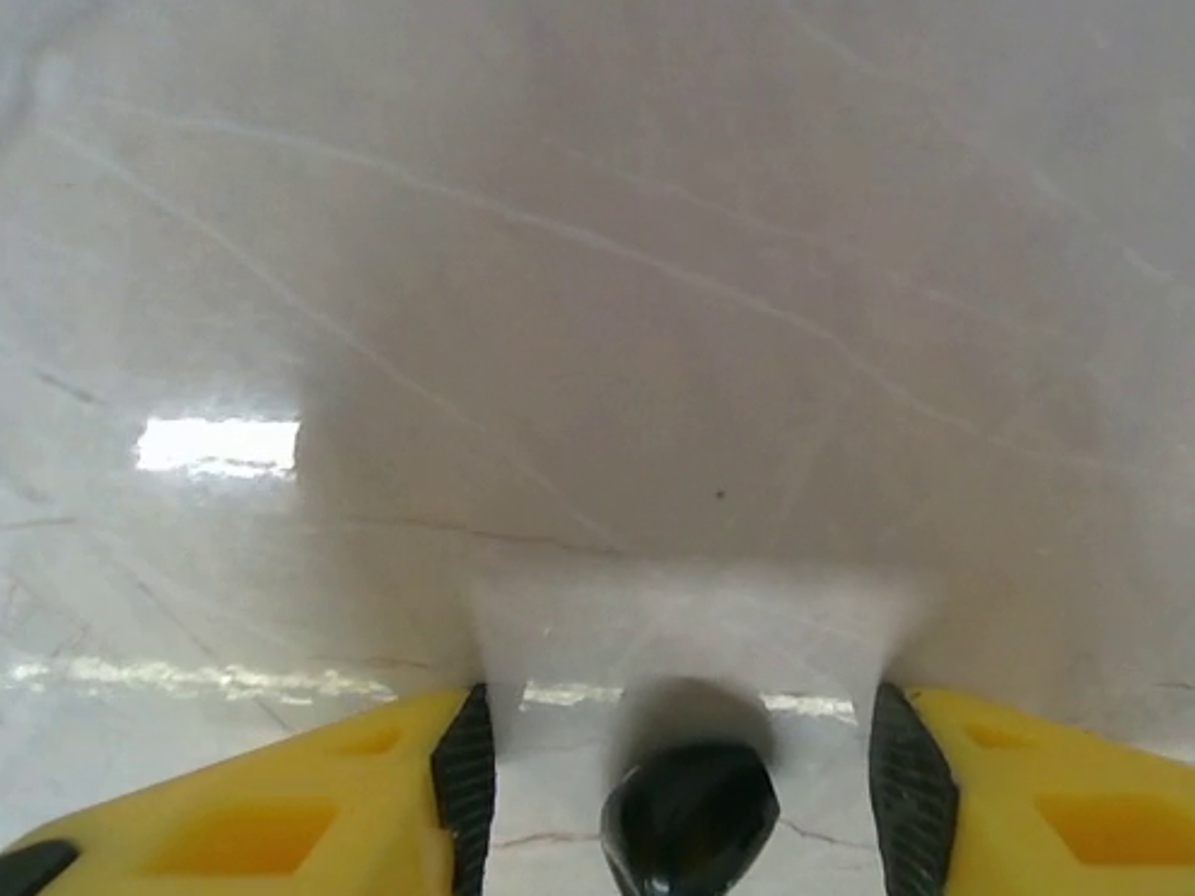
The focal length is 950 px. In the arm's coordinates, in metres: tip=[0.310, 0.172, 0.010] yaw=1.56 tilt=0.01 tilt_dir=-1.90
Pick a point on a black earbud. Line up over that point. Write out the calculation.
Black earbud: at (691, 817)
Going straight down, the gripper lands at: (682, 737)
Gap right in the picture ≈ 0.000 m
Gap up in the picture ≈ -0.002 m
Picture right, in the arm's axes = (cos(yaw), sin(yaw)) = (cos(1.56), sin(1.56)) = (0.011, 1.000)
Picture up, in the arm's axes = (-sin(yaw), cos(yaw)) = (-1.000, 0.011)
Move = gap right × picture right + gap up × picture up = 0.000 × (0.011, 1.000) + (-0.002) × (-1.000, 0.011) = (0.002, 0.000) m
Target = tip + move = (0.310, 0.172) + (0.002, 0.000) = (0.312, 0.172) m
Length of the move = √(0.002² + 0.000²) = 0.002 m
Lined up before moving (within 0.02 m)? 0.002 < 0.02, so yes
